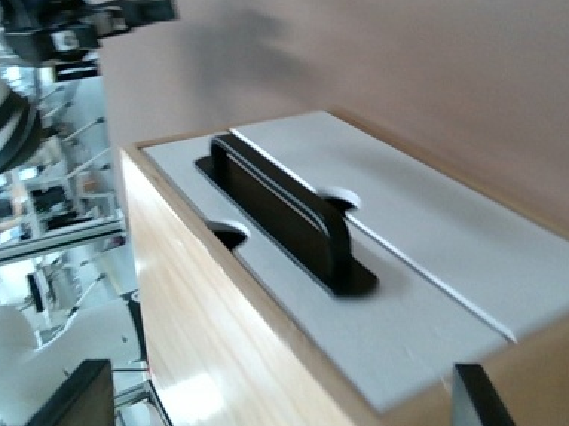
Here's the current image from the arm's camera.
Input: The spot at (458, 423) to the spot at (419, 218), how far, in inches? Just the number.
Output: 8.9
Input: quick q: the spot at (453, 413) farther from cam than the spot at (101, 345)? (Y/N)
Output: N
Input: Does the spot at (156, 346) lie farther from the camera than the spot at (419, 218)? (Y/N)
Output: Y
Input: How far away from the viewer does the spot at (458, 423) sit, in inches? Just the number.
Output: 5.7
